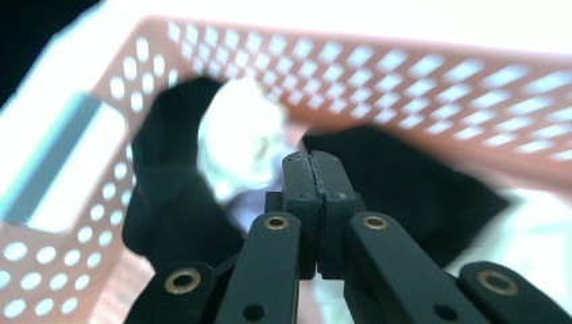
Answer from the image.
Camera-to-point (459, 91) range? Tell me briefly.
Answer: Roughly 5.3 inches from the viewpoint.
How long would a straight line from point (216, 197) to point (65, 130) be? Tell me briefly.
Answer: Around 3.8 inches.
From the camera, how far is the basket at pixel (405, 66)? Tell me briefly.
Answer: Estimated at 5.3 inches.
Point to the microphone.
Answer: I can't see the microphone here.
